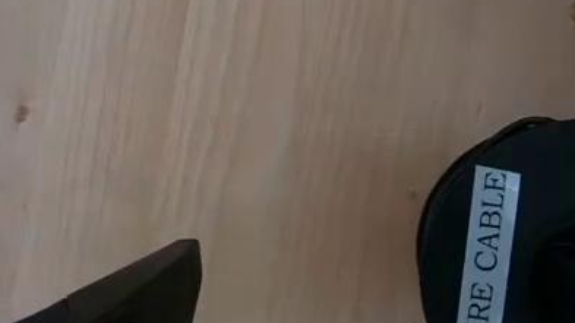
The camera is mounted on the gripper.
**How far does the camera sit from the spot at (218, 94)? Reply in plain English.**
The spot at (218, 94) sits about 14.9 cm away.

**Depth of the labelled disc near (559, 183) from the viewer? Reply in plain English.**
9.5 cm or so.

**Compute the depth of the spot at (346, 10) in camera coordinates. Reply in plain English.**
Its depth is about 14.1 cm.

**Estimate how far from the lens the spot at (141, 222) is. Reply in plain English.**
I'd say 15.3 cm.

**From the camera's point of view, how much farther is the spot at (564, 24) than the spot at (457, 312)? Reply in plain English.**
Depth difference is 2.5 cm.

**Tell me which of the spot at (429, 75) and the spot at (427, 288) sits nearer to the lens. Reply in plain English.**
The spot at (427, 288) is closer to the camera.

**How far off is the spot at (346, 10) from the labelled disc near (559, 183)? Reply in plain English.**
7.8 cm or so.

